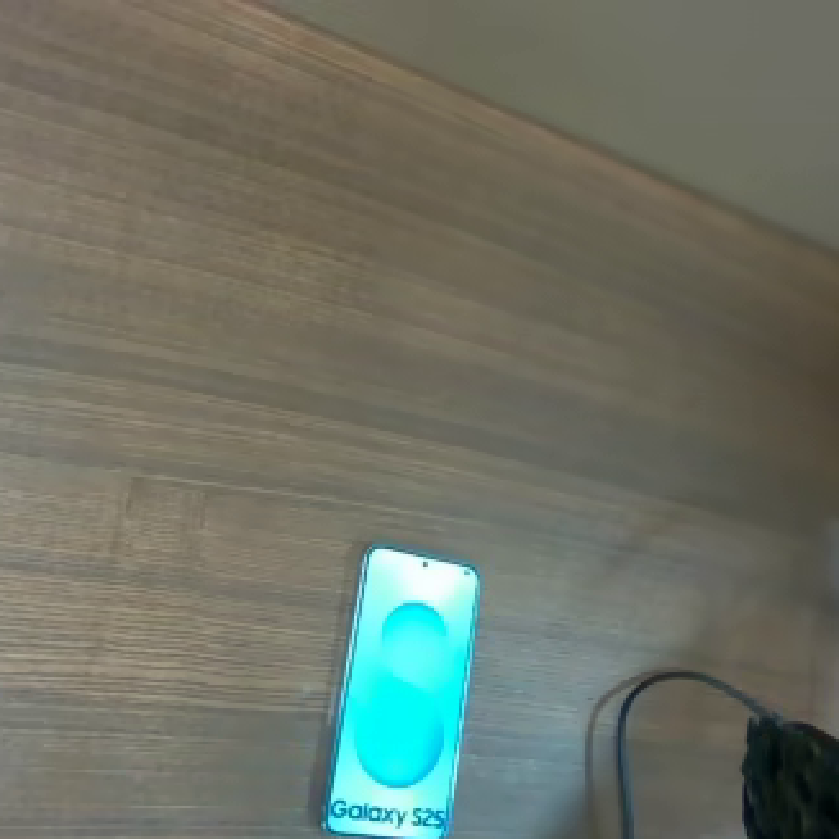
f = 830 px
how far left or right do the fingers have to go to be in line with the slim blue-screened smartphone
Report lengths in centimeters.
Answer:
For the slim blue-screened smartphone: 1.3 centimeters to the right.
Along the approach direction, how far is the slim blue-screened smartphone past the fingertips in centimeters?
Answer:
Roughly 24.9 centimeters ahead of the tips.
